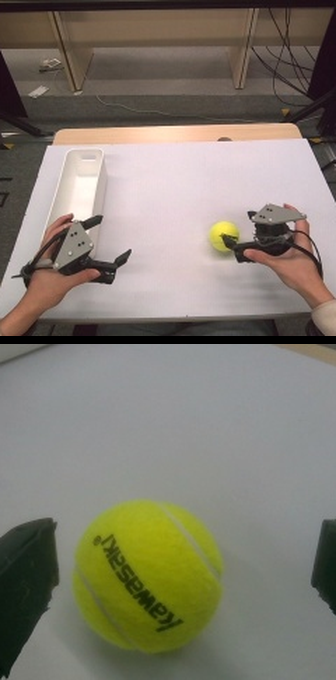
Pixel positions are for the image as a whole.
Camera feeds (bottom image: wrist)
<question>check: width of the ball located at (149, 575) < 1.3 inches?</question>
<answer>Nope.</answer>
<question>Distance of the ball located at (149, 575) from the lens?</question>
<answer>The depth is 109 millimeters.</answer>
